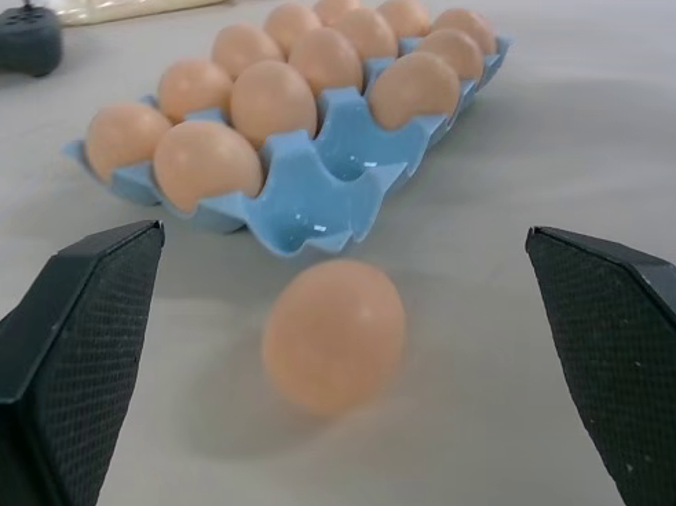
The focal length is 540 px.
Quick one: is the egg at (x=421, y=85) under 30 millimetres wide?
no
